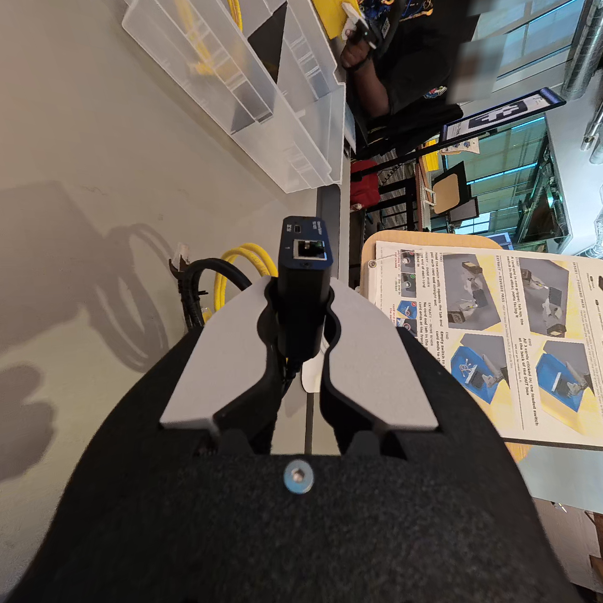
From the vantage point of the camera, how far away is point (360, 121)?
1.124m

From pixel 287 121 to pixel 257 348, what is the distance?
320 mm

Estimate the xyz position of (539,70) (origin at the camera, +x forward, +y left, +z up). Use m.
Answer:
(4.508, -4.239, 4.110)

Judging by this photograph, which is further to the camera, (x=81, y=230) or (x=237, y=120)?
(x=237, y=120)

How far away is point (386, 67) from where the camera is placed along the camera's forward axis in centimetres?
94.4

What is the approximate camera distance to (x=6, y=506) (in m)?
0.157

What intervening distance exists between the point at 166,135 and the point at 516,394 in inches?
21.56

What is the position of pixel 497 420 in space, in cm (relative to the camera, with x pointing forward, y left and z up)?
(34.7, -26.9, -16.3)

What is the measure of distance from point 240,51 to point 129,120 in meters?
0.122

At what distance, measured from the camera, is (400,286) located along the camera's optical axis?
402 mm

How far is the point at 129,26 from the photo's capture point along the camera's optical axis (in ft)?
0.773

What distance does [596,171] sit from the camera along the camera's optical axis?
3.944m

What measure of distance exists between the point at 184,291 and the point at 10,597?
175mm

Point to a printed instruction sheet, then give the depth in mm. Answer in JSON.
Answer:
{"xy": [489, 326], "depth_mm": 382}

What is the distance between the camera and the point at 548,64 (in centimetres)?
443.0

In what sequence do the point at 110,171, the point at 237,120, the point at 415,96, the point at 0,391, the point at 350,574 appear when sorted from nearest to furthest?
the point at 350,574, the point at 0,391, the point at 110,171, the point at 237,120, the point at 415,96

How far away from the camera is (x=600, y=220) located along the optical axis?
3649mm

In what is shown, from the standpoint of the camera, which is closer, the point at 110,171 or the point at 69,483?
the point at 69,483
